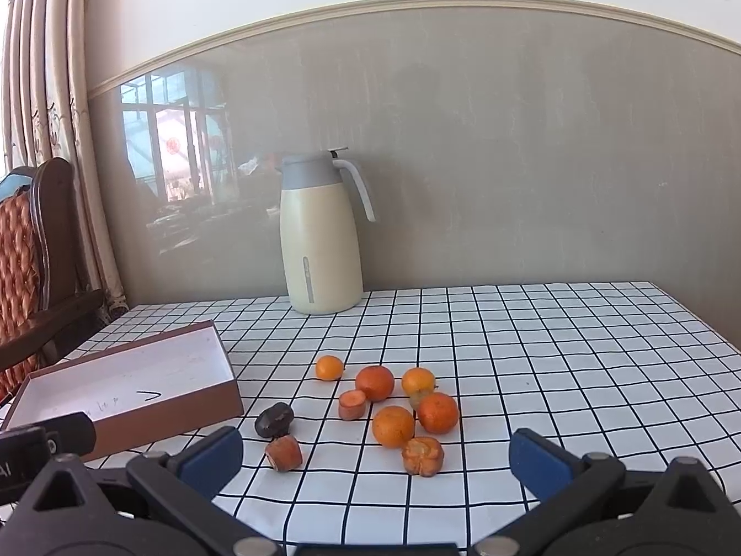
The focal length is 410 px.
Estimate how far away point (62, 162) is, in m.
0.679
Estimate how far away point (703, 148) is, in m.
0.588
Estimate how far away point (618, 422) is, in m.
0.359
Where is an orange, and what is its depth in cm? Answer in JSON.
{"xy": [392, 423], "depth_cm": 36.4}
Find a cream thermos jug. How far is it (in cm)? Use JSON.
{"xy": [319, 233], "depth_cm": 64.2}
